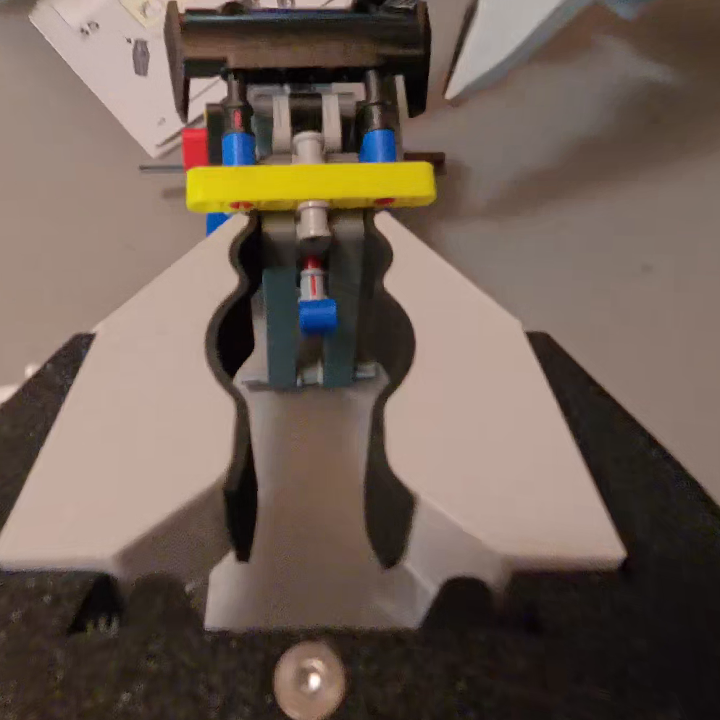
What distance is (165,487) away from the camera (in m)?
0.072

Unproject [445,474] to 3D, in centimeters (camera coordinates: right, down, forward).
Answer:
(1.0, 1.3, 7.6)

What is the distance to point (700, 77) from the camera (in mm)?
216

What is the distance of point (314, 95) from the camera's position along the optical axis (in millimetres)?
131

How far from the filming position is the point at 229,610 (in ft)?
0.499

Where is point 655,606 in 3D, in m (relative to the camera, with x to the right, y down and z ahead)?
(0.029, 0.024, 0.066)

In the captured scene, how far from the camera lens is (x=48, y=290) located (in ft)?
0.589

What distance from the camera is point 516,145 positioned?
0.668 feet

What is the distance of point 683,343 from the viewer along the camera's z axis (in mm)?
180

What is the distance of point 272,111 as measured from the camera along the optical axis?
0.132 metres

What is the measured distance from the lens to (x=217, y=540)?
0.073 meters
